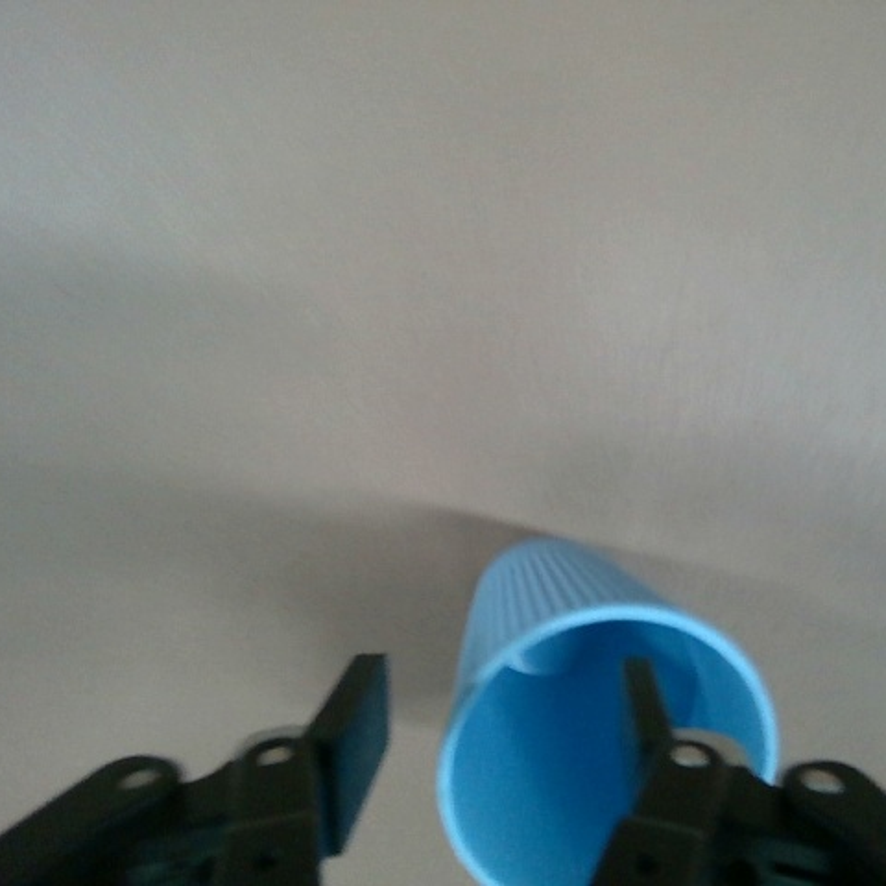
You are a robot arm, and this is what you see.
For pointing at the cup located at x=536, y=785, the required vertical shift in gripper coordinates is down.
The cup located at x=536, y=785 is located 4.3 cm from the end effector's fingertips.
